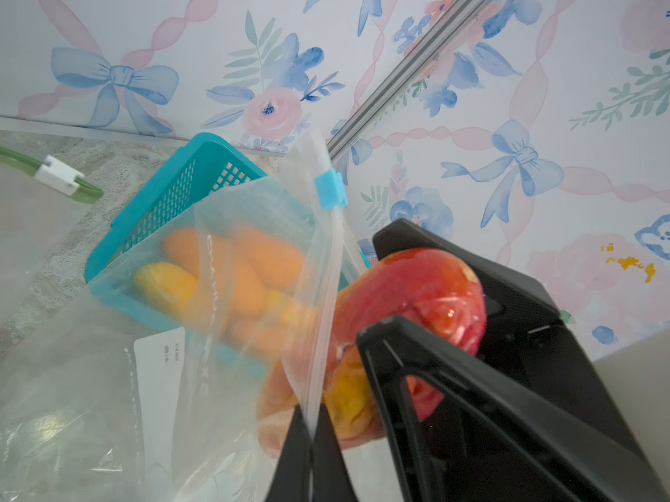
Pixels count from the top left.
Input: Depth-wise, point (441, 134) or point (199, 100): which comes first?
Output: point (199, 100)
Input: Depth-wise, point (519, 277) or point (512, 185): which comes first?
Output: point (519, 277)
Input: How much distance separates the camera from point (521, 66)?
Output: 55.2 cm
